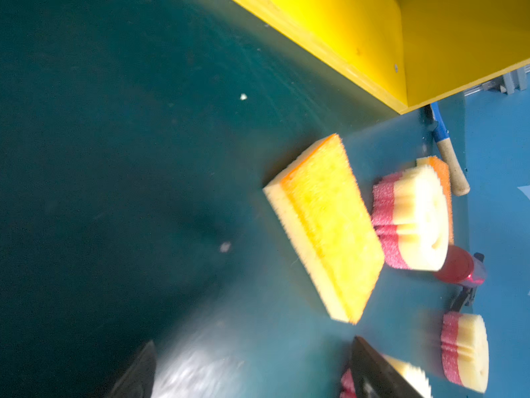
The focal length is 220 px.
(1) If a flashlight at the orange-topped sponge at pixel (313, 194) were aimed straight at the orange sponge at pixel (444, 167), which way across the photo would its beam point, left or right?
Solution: right
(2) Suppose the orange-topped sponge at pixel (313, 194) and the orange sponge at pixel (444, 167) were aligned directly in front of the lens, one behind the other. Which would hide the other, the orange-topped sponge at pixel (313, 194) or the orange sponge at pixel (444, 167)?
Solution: the orange-topped sponge
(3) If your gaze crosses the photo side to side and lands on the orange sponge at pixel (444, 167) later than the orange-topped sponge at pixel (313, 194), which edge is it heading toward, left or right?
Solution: right
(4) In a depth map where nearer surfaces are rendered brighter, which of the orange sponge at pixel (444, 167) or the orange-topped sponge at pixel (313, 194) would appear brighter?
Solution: the orange-topped sponge
